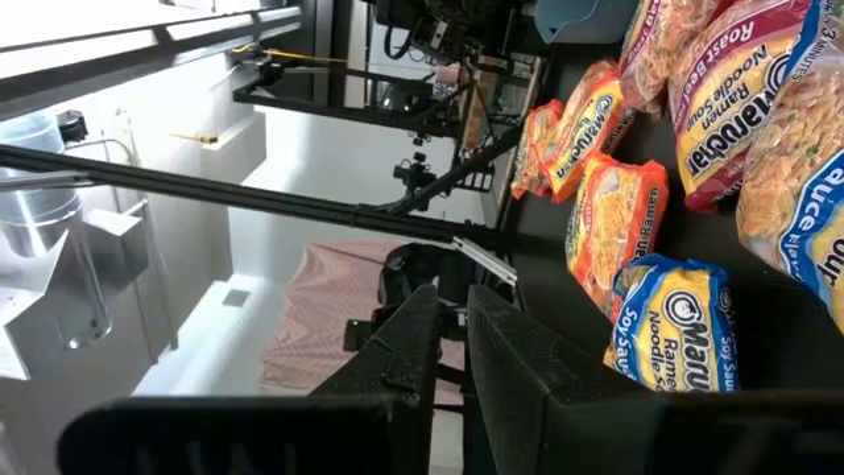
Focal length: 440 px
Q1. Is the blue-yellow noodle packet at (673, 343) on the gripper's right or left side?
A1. right

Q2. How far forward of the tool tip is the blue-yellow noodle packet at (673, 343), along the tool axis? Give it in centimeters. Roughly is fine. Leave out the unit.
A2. 11

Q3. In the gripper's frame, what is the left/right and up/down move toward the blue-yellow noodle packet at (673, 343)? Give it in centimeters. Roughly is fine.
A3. right: 13, down: 9

